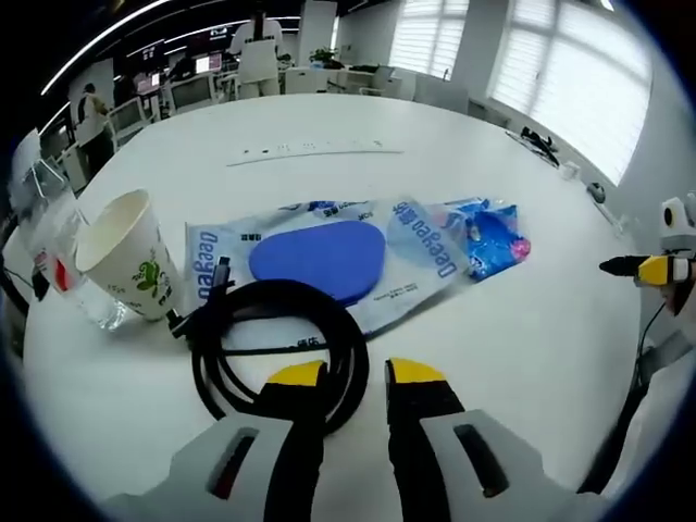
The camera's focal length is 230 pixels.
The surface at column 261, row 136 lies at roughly three hundred fifty-eight millimetres from the camera.
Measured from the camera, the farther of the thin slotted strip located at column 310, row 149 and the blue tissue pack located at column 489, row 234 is the thin slotted strip.
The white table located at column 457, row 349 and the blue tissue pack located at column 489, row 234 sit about one hundred fifty-one millimetres from each other.
